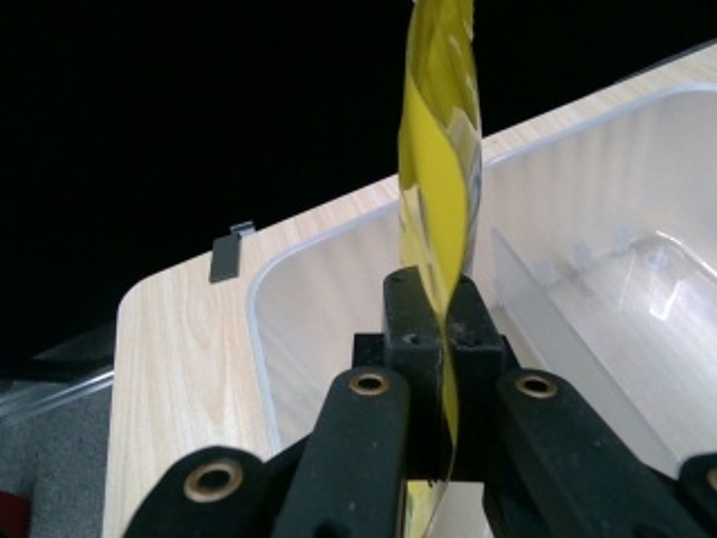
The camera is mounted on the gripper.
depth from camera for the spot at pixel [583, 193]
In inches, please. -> That's 9.8 inches.
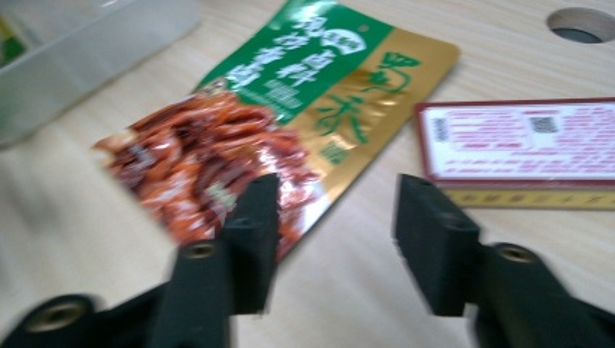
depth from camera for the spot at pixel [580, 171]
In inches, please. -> That's 6.0 inches.
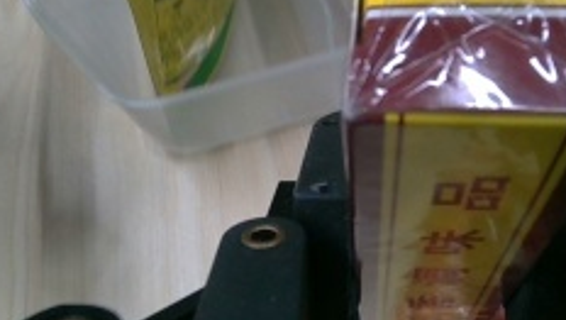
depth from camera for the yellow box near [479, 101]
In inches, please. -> That's 1.7 inches.
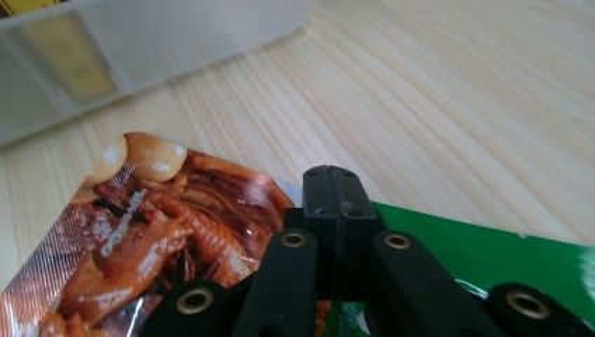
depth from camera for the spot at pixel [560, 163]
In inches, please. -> That's 5.2 inches.
